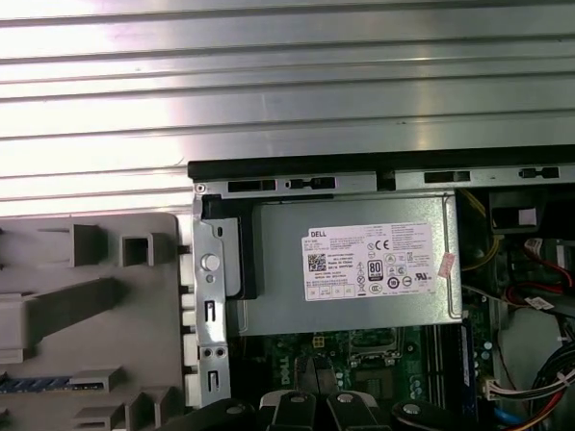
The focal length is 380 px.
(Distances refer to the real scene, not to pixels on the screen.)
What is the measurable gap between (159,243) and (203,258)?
15.7 cm

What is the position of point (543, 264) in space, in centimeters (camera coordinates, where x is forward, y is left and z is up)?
(30.3, -20.8, -4.0)

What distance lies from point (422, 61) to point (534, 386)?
324 millimetres

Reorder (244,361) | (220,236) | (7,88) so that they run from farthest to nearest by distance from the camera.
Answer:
(7,88) → (244,361) → (220,236)

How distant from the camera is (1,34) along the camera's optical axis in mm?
390

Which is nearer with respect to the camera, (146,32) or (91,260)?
(91,260)

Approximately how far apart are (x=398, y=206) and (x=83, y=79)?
13.62 inches

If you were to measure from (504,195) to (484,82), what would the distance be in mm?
222

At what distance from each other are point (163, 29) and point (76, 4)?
9.2cm

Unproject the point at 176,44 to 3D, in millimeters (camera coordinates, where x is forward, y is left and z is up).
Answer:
(392, 113, 175)

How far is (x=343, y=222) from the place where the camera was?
224 millimetres

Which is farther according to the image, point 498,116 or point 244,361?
point 498,116

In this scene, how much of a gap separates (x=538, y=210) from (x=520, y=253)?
11.0cm

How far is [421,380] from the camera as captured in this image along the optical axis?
358mm

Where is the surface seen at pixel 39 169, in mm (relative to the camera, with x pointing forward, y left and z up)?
(384, 250, 46)

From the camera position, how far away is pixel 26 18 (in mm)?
391

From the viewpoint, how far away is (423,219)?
225 mm

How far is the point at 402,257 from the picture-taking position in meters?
0.22

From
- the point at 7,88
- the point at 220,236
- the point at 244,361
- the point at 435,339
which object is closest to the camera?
the point at 220,236

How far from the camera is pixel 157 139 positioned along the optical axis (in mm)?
387

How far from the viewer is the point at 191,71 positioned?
39.1 centimetres

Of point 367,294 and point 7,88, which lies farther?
point 7,88

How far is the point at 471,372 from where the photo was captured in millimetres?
331
